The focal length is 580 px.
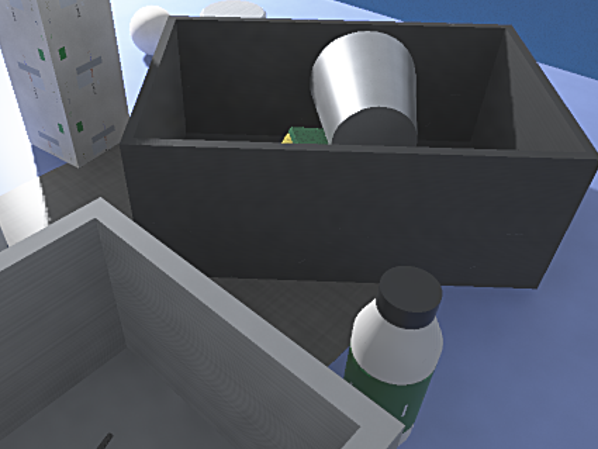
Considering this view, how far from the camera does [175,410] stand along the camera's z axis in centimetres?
35.0

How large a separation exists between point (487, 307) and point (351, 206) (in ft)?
0.44

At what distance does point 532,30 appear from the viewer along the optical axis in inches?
103.73

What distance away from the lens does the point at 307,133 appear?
1.512 feet

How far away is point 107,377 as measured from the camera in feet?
1.19

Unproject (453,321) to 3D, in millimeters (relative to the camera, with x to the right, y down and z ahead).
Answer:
(110, 70, 420)

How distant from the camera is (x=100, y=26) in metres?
0.48

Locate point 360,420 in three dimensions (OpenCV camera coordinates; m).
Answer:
(0.024, 0.076, 0.226)

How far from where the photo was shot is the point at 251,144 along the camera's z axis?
0.36m

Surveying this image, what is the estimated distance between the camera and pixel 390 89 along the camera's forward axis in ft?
1.39

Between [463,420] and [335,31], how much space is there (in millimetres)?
332

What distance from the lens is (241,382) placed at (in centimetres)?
28.0

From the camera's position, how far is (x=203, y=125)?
571 mm

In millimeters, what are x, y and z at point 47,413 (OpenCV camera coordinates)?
(-154, 116, 342)
